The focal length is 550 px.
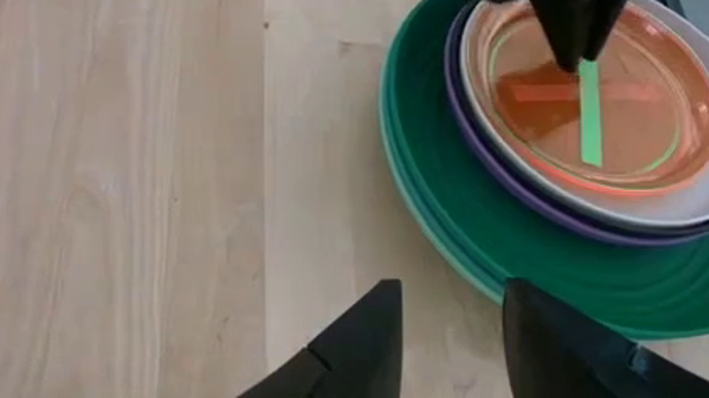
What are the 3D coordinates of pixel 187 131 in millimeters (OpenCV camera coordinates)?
(-92, -37, 308)

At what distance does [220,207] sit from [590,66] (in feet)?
0.770

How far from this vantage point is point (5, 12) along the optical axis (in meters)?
0.317

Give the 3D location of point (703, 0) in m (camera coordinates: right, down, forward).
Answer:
(1.340, -0.764, 1.990)

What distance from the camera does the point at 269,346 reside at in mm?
268

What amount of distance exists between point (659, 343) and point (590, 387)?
29.5 cm

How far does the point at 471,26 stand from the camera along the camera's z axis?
311mm

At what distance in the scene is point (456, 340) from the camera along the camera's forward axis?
0.288m

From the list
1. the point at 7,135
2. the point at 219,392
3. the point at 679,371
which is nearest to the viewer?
the point at 679,371

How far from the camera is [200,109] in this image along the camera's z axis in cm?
31.6

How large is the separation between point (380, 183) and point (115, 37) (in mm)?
175

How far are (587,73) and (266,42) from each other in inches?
7.84

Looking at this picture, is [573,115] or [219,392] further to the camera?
[573,115]

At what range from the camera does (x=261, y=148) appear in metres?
0.313

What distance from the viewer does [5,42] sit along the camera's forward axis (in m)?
0.308

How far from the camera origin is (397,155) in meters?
0.274

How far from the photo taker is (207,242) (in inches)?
11.16

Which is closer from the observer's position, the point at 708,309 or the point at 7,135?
the point at 708,309

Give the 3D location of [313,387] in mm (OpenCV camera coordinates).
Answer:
(-5, 22, 64)

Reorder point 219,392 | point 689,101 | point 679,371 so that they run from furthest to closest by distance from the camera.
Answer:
1. point 689,101
2. point 219,392
3. point 679,371

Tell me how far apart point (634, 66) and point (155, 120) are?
0.949ft

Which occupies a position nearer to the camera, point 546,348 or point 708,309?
point 546,348

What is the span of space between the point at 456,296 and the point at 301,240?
0.090m
